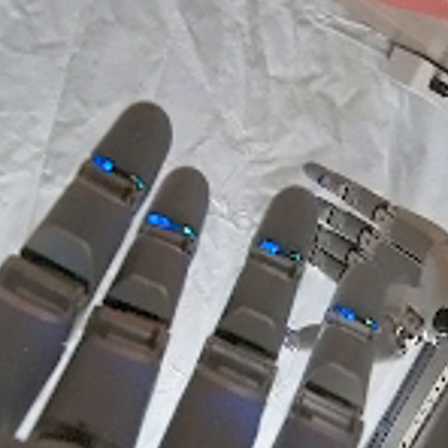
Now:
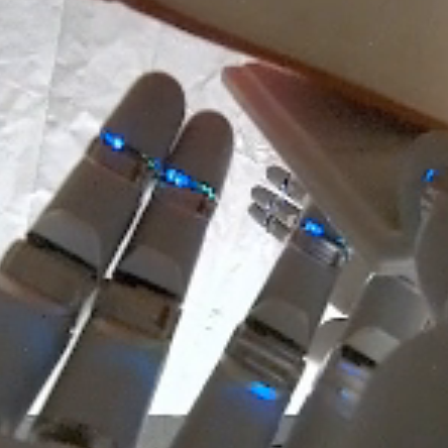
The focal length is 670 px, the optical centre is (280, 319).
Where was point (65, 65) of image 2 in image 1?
[64, 122]
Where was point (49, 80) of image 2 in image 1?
[49, 135]
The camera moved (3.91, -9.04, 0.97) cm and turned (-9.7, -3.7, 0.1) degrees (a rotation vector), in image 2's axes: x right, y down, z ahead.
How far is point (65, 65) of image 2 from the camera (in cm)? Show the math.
Match in image 1: (64, 122)
Lens distortion: small, but non-square pixels can throw off triangulation
Depth: about 80.9 cm
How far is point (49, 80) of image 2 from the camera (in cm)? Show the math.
Match in image 1: (49, 135)
Lens distortion: small, but non-square pixels can throw off triangulation
Depth: about 81.2 cm
